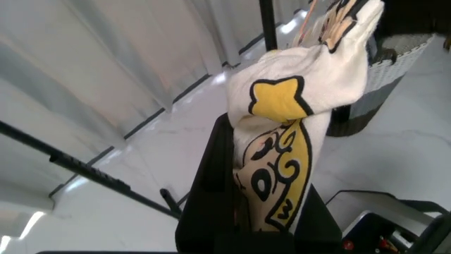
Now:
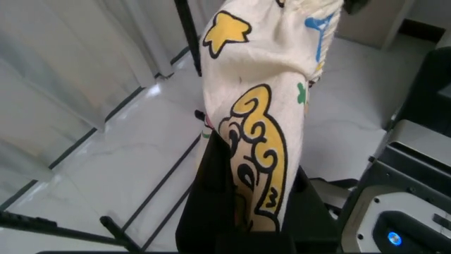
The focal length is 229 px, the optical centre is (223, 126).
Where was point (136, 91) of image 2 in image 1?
[203, 77]
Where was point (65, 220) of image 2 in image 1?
[135, 186]
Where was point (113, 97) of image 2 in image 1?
[182, 82]
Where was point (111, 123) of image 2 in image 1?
[178, 106]
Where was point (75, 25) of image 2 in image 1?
[160, 12]
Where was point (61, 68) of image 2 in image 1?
[143, 52]
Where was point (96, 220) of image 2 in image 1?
[157, 191]
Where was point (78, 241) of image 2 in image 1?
[140, 205]
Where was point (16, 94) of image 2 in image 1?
[107, 71]
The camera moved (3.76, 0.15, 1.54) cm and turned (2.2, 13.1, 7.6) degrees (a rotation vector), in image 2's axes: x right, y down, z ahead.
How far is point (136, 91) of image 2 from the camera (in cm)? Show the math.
In image 1: (203, 77)
Lens distortion: small
Without the rotation = (203, 77) rotated by (-2.2, -13.1, -7.6) degrees = (143, 91)
Parallax in x = 143 - 136 = 7 px, too small to triangulate
Estimated depth ~ 149.0 cm
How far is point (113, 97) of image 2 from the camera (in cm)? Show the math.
In image 1: (182, 82)
Lens distortion: small
Without the rotation = (182, 82) rotated by (-2.2, -13.1, -7.6) degrees = (120, 98)
Parallax in x = 120 - 113 = 7 px, too small to triangulate
Estimated depth ~ 141.1 cm
